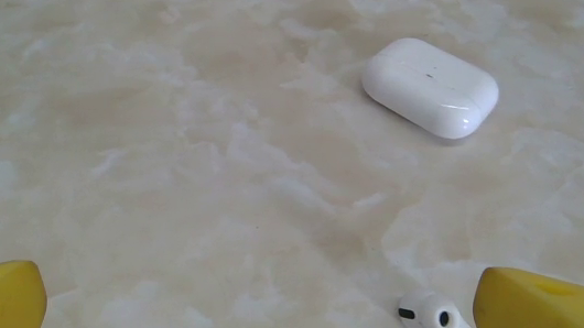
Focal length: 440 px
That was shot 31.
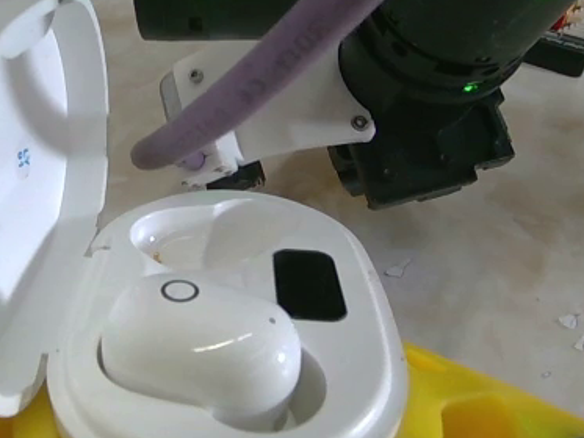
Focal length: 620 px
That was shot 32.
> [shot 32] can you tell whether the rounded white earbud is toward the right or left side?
left
